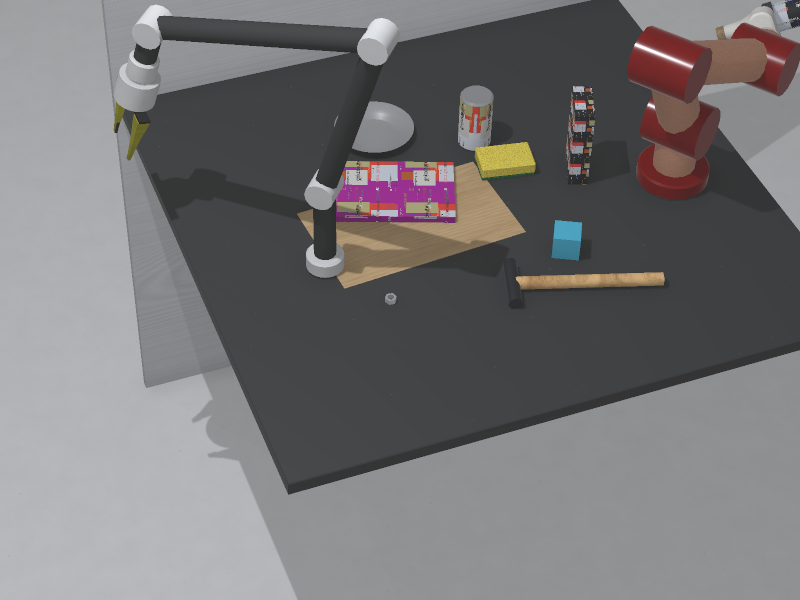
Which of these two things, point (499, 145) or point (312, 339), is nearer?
point (312, 339)

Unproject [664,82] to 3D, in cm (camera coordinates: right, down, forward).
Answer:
(47.9, -39.4, 340.5)

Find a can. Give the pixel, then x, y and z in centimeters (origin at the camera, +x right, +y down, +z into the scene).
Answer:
(475, 117), at (15.0, -36.2, 372.4)

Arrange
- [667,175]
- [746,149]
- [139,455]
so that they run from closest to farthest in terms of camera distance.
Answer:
[667,175] → [139,455] → [746,149]

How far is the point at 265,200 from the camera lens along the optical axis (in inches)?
144.58

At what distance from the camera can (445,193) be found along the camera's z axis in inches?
144.64

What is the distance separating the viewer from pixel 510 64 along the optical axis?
13.107 feet

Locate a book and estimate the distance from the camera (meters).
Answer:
(397, 192), 3.673 meters

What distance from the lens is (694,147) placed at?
11.787 feet

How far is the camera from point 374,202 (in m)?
3.65

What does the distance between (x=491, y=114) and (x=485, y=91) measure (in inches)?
1.88

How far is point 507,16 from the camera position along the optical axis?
4108mm

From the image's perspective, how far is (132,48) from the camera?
3795mm

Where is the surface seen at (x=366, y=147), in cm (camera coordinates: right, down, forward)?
(-6.7, -30.7, 378.3)

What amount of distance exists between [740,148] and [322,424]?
2.27m

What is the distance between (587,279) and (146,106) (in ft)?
2.86

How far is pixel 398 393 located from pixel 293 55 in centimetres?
96.2

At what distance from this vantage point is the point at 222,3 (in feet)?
12.47

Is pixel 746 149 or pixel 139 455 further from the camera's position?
pixel 746 149
